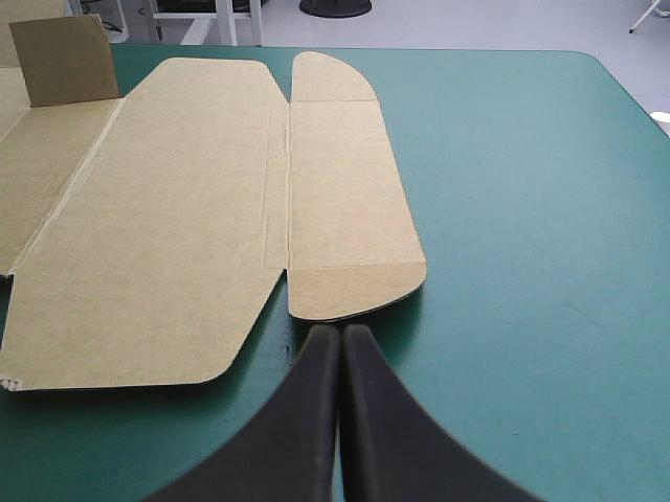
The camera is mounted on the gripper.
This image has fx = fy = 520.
**Question:** In this picture, how far from the camera is pixel (159,362)?
**Answer:** About 306 millimeters

**Question:** Estimate the real-world distance between pixel (116,56) and pixel (556,386).
**Answer:** About 638 millimeters

**Question:** What's the camera depth reading for pixel (116,56)?
**Answer:** About 677 millimeters

**Question:** Which is closest to the camera between pixel (533,59) and pixel (155,482)?
**Answer:** Pixel (155,482)

